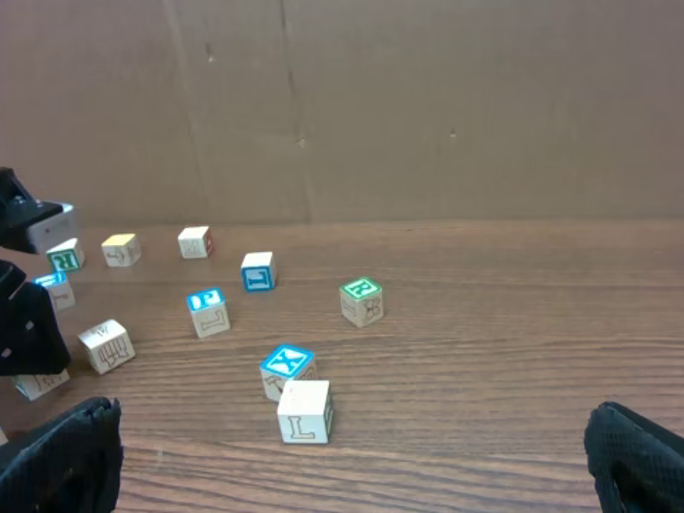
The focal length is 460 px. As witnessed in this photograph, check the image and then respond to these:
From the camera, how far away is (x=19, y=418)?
0.360m

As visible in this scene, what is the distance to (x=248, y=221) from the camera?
671 millimetres

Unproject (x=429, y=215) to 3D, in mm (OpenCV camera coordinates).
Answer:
(118, -54, 616)

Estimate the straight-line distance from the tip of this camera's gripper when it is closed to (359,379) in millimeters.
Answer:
272

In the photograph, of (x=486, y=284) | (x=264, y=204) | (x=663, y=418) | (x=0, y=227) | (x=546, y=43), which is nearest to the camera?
(x=663, y=418)

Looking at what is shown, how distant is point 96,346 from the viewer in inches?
15.12

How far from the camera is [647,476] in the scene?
76 mm

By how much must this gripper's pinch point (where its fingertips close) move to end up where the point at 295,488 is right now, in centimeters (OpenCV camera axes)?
(-3.3, 10.6, 18.6)

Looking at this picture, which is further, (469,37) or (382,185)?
(382,185)

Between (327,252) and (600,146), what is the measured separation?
0.355 metres

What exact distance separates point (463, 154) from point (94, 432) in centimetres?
55.0

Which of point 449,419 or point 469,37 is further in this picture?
point 469,37

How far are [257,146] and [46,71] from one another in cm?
29.7

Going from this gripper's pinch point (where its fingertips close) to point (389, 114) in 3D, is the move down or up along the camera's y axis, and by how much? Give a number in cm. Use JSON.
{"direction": "up", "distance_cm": 20.9}

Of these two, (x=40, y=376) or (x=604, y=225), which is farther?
(x=604, y=225)

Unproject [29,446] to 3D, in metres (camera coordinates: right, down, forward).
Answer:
(-0.048, 0.029, 0.074)

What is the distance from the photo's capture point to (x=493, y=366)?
355 millimetres

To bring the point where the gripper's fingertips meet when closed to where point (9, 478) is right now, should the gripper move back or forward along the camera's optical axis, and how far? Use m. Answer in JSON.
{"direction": "back", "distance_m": 0.028}

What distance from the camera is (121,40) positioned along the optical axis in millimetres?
586

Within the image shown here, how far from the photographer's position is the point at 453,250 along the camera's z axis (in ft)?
1.754

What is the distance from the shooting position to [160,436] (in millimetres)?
329

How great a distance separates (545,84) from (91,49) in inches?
22.11

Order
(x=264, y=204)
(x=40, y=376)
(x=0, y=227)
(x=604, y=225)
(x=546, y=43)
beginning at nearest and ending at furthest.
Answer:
1. (x=0, y=227)
2. (x=40, y=376)
3. (x=546, y=43)
4. (x=604, y=225)
5. (x=264, y=204)

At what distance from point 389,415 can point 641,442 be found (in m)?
0.260

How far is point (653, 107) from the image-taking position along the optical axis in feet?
1.674

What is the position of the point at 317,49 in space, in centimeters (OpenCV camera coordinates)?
(-2.9, -24.5, 54.7)

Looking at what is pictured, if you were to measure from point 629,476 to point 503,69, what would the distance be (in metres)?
0.527
